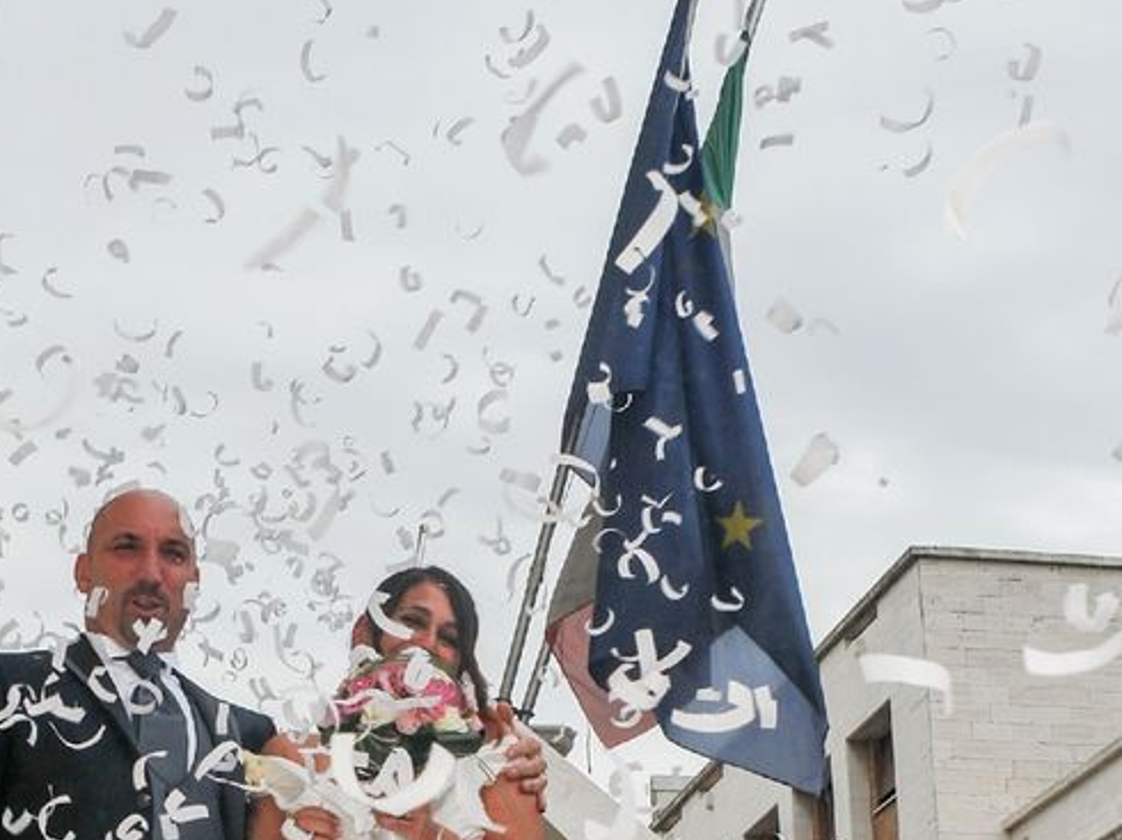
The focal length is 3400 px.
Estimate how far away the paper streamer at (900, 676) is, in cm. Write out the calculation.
Opposite edges: (858, 657), (953, 694)
Real size ≈ 25.6 cm
Size in the image = sqrt((953 - 858)^2 + (694 - 657)^2) = 102 px
Depth = focal length * real size / size in the image = 3400 * 25.6 / 102 = 853.3 cm
